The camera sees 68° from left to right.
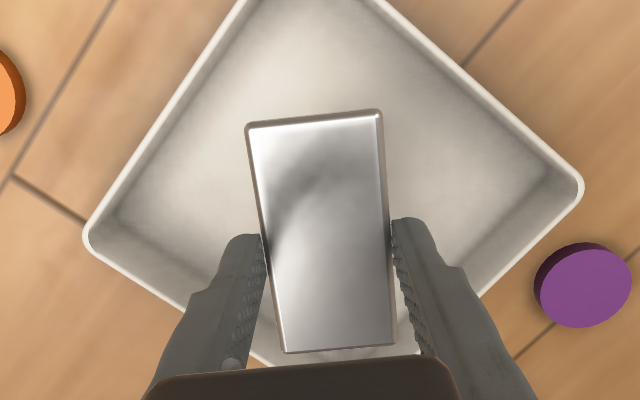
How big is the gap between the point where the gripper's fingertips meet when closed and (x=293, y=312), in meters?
0.028

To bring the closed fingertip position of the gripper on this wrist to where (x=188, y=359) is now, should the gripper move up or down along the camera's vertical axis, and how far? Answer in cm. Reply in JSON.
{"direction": "down", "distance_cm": 1.7}

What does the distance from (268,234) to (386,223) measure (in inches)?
1.59

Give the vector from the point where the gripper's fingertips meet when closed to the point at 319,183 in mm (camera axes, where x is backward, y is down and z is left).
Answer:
(11, -22, 3)

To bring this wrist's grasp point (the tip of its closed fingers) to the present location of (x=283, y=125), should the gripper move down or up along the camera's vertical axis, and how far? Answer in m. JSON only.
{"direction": "up", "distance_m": 0.040}

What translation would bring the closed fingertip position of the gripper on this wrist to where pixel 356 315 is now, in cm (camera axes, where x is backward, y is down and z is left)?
(-0.7, 2.5, -1.1)

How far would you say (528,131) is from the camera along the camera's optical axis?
7.10 inches

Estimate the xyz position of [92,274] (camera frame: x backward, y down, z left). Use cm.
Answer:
(-24.1, 3.8, 11.5)

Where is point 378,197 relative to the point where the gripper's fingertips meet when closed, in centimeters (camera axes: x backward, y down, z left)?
(0.9, -1.8, -1.7)

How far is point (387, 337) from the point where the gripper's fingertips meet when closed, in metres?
0.042

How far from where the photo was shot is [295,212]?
161mm

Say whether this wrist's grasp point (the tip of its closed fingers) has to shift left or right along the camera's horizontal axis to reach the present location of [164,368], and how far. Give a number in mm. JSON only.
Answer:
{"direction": "left", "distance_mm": 36}

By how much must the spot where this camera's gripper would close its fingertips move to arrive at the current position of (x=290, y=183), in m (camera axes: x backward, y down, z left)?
(0.011, -0.022, 0.012)

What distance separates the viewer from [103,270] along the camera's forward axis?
0.789 feet

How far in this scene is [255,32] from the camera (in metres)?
0.199

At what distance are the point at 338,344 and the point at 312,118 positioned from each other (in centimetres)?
8.5

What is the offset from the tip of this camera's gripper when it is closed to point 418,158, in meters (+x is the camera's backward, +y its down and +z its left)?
(-0.049, -0.036, -0.042)

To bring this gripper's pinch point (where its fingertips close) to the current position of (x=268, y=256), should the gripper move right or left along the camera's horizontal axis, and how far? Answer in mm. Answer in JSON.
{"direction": "left", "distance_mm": 21}

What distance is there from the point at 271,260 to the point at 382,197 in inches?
1.75

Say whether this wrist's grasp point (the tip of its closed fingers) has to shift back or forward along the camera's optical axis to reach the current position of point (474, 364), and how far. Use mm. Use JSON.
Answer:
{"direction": "back", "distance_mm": 77}
